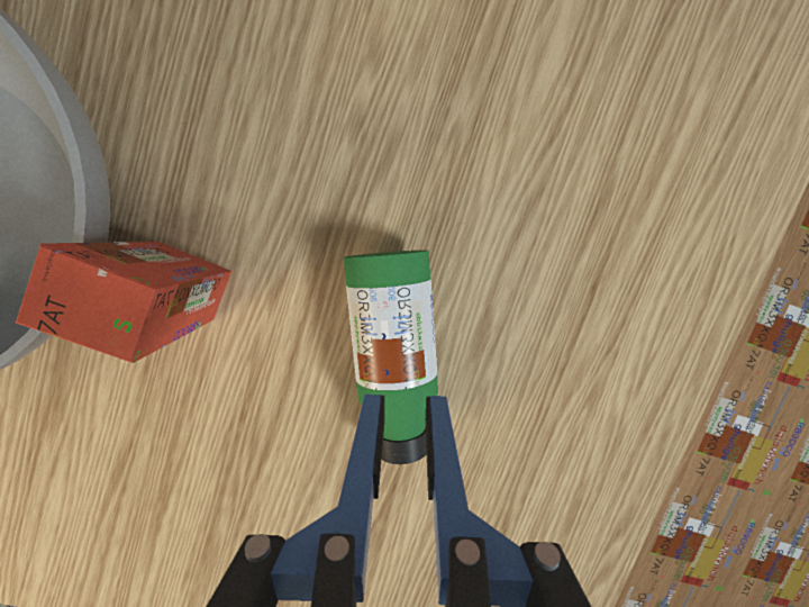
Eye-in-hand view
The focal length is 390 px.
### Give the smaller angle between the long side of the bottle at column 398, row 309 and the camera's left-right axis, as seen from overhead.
85 deg.

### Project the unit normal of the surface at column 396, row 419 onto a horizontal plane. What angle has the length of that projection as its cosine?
65 deg.

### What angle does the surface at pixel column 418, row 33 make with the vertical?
90 deg.

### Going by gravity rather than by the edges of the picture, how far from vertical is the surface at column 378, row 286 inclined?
73 deg.

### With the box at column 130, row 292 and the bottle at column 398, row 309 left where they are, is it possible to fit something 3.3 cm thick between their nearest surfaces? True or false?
True.

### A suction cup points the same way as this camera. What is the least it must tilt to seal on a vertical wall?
79 deg.

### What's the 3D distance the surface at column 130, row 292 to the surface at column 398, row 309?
10.7 cm.

